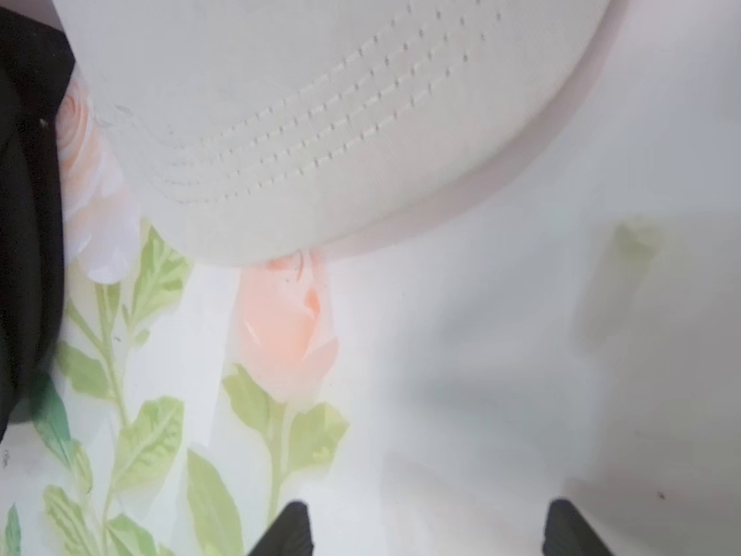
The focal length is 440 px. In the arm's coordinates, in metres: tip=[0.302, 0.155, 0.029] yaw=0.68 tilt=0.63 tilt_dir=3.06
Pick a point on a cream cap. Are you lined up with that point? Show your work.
Cream cap: at (340, 56)
Spot straight below the gripper: (469, 470)
Error right in the image ≈ -0.027 m
Error up in the image ≈ 0.097 m
Image right, in the arm's axes = (cos(yaw), sin(yaw)) = (cos(0.68), sin(0.68)) = (0.778, 0.629)
Image up, in the arm's axes = (-sin(yaw), cos(yaw)) = (-0.629, 0.778)
Move = error right × image right + error up × image up = -0.027 × (0.778, 0.629) + 0.097 × (-0.629, 0.778) = (-0.082, 0.058) m
Target = tip + move = (0.302, 0.155) + (-0.082, 0.058) = (0.220, 0.213) m
Distance to move = √((-0.082)² + 0.058²) = 0.100 m
Lined up (within 0.02 m)? 0.100 ≥ 0.02, so no
